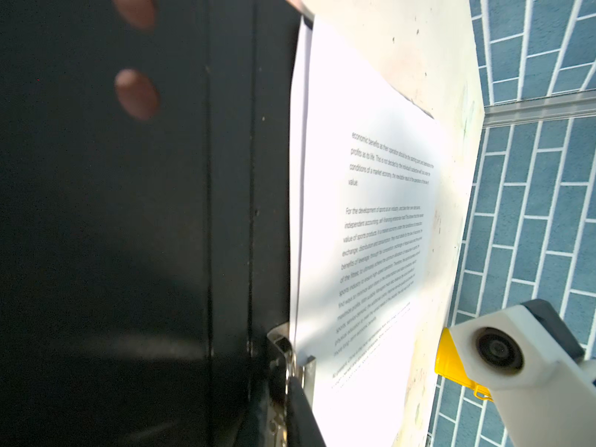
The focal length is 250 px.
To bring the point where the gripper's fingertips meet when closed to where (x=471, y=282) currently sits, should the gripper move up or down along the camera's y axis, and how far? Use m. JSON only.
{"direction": "down", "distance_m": 0.074}

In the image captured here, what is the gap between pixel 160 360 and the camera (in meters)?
0.06

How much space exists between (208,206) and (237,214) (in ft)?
0.03

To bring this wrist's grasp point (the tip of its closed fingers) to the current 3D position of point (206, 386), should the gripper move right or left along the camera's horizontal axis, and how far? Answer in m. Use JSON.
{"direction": "left", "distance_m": 0.018}

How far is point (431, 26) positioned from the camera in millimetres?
211

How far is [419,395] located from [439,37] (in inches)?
17.96

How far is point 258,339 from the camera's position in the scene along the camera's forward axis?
87 mm

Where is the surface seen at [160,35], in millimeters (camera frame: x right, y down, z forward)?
(-30, -38, 55)

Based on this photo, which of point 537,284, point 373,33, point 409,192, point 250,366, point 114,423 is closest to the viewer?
point 114,423

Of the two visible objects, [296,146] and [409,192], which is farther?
[409,192]

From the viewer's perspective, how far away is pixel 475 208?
62.5 centimetres

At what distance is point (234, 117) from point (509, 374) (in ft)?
0.47

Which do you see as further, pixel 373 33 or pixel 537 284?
pixel 537 284

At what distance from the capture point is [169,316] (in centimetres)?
6.0

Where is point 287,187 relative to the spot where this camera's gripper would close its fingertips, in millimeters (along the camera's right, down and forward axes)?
(5, -69, 1)

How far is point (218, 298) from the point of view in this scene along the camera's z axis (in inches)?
2.82

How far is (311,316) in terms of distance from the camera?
0.11m

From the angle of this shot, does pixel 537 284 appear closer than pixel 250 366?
No

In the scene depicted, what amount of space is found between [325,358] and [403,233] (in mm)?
127

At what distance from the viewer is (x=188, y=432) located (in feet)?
0.22

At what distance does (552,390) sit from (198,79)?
157 millimetres

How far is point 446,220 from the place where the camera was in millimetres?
384

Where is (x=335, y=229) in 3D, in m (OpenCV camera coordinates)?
(0.017, 0.003, 0.120)

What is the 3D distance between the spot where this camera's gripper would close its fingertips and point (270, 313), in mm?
26

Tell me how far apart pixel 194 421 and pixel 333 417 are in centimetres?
10.6

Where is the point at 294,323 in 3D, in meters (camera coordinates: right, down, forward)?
(-0.002, 0.039, 0.102)

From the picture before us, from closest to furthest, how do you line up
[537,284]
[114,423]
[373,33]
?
[114,423]
[373,33]
[537,284]
